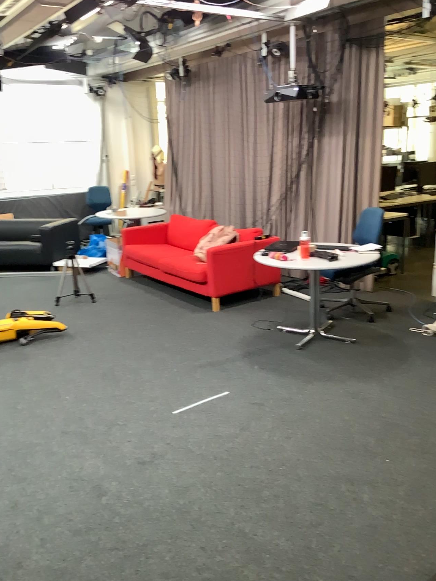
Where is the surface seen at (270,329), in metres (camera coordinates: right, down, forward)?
(0.47, 0.35, 4.82)

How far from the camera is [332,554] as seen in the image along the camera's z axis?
2184mm

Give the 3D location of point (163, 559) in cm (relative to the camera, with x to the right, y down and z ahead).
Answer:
(-22, 107, 219)

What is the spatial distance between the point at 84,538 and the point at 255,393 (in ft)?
5.15

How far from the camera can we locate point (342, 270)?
4.16m

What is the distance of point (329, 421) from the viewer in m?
3.21

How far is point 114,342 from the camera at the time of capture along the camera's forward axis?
4.65 meters

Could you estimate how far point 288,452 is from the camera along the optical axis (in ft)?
9.56

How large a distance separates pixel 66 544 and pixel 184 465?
72 centimetres

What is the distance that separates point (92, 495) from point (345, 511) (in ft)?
3.85

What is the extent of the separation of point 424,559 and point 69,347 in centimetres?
322

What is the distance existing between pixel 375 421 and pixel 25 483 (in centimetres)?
194

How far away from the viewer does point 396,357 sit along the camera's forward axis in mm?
4103

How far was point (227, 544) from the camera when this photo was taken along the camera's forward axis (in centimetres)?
226

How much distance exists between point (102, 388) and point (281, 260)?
5.44 ft

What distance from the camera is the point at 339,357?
414 centimetres

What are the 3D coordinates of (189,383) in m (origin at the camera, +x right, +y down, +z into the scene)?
(-0.20, 0.65, 3.81)

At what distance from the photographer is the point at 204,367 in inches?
160
